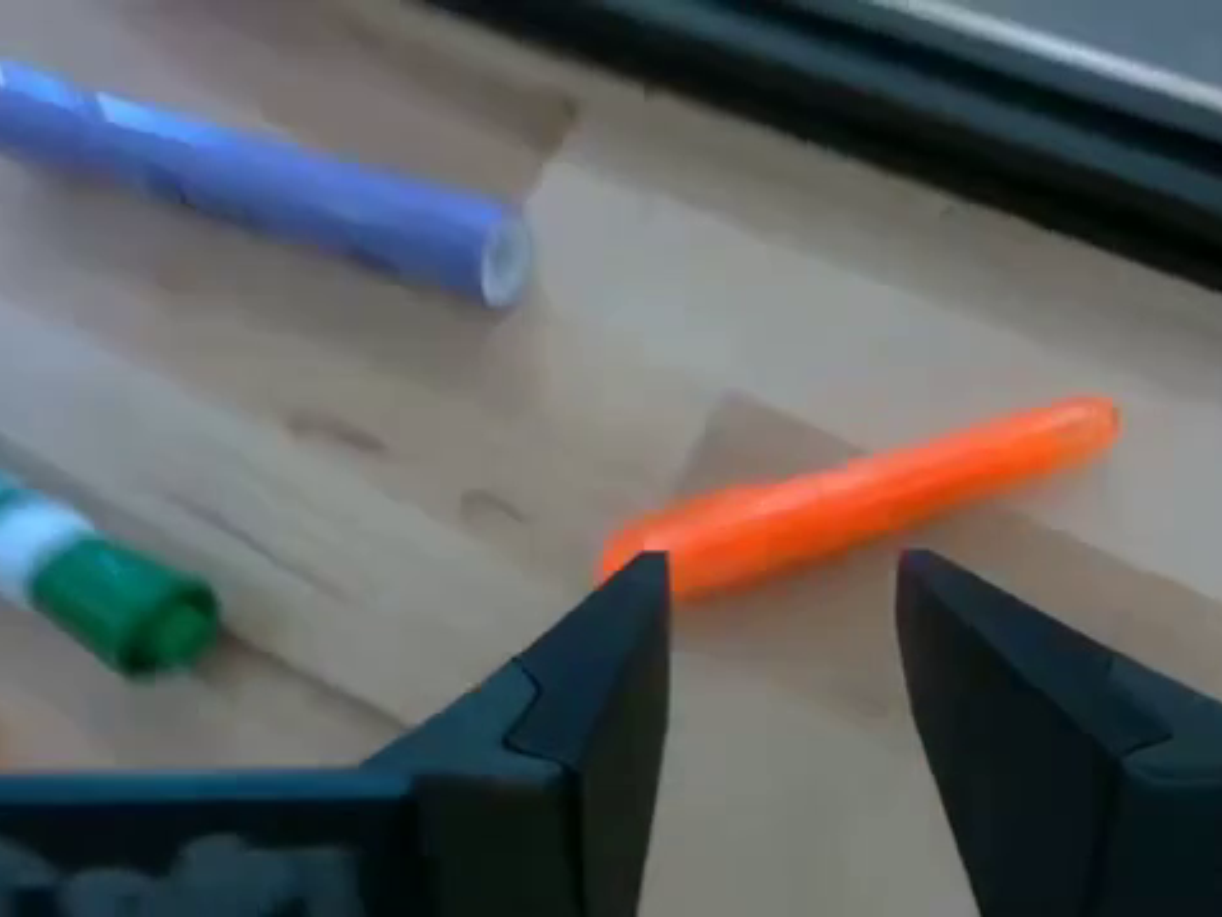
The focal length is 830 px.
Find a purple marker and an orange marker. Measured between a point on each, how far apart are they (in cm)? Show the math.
Purple marker: pixel (255, 187), depth ≈ 15.5 cm
Orange marker: pixel (866, 497), depth ≈ 13.8 cm
Gap across the image ≈ 12.6 cm
Depth gap = 15.5 - 13.8 = 1.7 cm
Straight-line distance = √(gap across the image² + depth gap²) = √(12.6² + 1.7²) = 12.7 cm
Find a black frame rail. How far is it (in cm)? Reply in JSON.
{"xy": [1136, 154], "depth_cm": 14.9}
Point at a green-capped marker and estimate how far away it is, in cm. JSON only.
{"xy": [64, 566], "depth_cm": 13.8}
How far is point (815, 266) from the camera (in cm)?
15.9
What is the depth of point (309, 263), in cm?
16.8
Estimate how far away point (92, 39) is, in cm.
19.2
